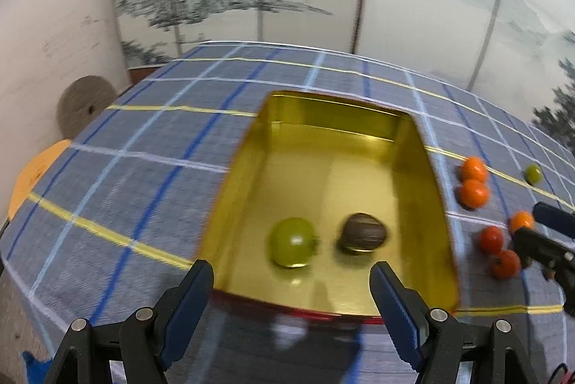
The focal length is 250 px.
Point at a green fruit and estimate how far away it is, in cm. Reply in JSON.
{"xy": [292, 237], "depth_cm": 17.4}
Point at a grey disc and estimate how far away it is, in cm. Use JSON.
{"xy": [88, 95], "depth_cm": 102.0}
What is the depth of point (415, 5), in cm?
58.8
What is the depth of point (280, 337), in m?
0.16
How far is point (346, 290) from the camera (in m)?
0.18
